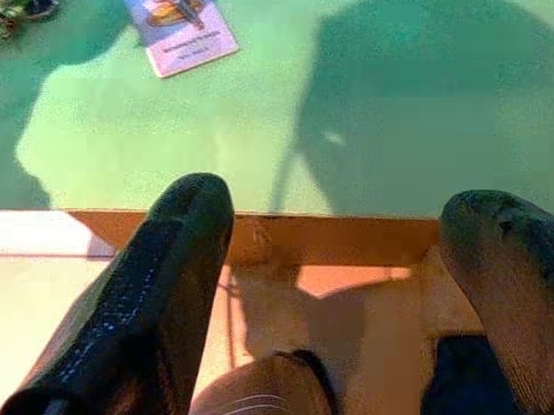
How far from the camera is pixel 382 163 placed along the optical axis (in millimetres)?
256

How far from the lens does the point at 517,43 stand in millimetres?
264

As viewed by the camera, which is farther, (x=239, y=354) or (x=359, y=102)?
(x=239, y=354)

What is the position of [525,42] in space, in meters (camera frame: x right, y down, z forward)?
(0.149, -0.099, 0.263)

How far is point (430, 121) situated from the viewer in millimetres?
260

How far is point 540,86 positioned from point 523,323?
23.3 cm

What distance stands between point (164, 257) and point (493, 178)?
225mm

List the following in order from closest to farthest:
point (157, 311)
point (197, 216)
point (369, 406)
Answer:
point (157, 311), point (197, 216), point (369, 406)

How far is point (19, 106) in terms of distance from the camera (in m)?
0.28

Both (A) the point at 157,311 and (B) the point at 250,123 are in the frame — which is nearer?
(A) the point at 157,311

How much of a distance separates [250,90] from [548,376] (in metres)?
0.23

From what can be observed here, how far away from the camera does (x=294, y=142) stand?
0.866ft

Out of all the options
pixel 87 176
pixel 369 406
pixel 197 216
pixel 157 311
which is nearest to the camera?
pixel 157 311

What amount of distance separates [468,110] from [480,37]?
0.167ft

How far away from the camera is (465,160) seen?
0.825ft

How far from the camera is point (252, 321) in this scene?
755 millimetres

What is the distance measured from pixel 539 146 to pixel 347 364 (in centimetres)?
53.6

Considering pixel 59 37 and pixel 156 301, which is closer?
pixel 156 301

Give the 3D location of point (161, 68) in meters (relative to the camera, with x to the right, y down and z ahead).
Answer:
(-0.070, -0.084, 0.281)

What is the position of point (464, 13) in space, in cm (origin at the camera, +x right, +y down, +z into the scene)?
(11.6, -12.1, 27.4)

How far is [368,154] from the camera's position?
0.847ft

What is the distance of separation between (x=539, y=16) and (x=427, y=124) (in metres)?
0.10

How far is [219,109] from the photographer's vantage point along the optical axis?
0.27 m
